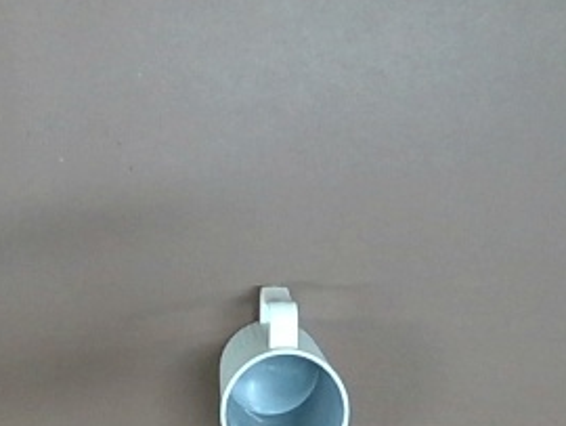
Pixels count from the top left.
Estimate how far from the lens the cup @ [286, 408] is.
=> 601 millimeters
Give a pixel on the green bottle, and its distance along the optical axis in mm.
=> I don't see a green bottle.
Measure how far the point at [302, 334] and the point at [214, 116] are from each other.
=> 164 millimeters
